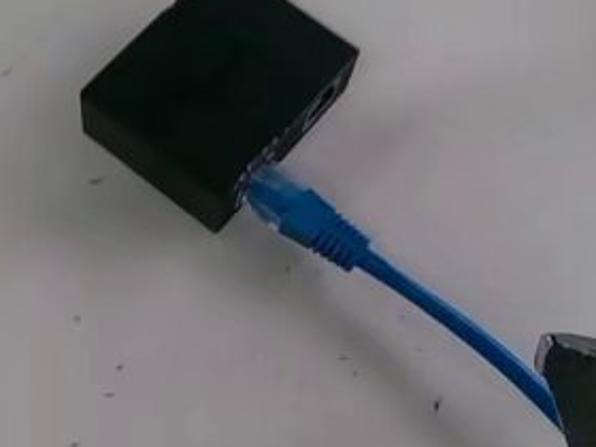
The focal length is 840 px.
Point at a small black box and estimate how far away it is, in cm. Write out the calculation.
Position in the image: (222, 86)
Opposite edges: (140, 173), (290, 4)
Apparent size = sqrt((290 - 140)^2 + (173 - 4)^2) = 226 px
Real size: about 5.6 cm
Distance = focal length * real size / apparent size = 840 * 5.6 / 226 = 20.8 cm
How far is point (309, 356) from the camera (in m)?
0.197
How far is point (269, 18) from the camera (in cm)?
20.5
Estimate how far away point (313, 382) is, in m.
0.195
